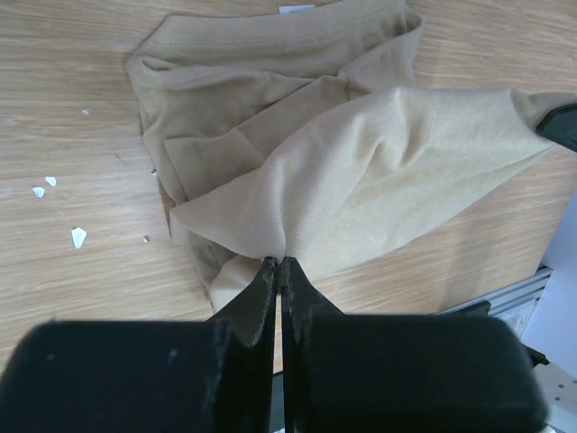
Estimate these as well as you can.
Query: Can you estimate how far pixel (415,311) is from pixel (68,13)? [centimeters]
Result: 52.9 cm
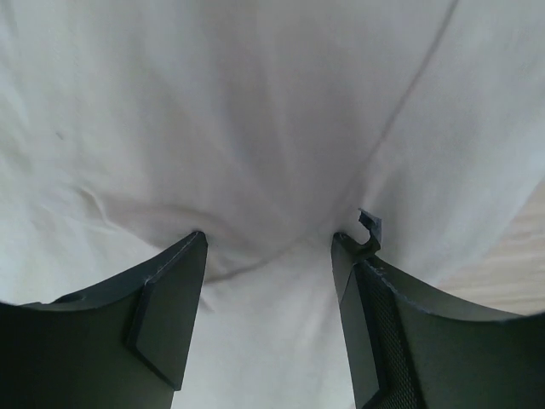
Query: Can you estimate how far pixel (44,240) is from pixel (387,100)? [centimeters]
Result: 17.8 cm
